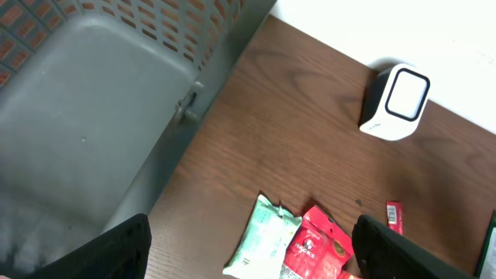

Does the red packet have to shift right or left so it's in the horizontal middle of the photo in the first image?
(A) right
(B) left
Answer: B
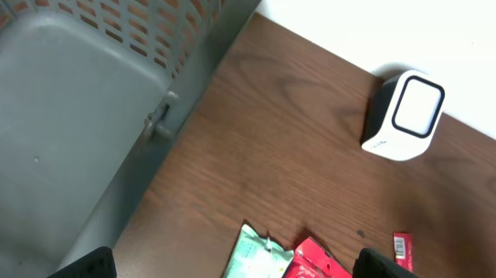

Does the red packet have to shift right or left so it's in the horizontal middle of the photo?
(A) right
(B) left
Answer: B
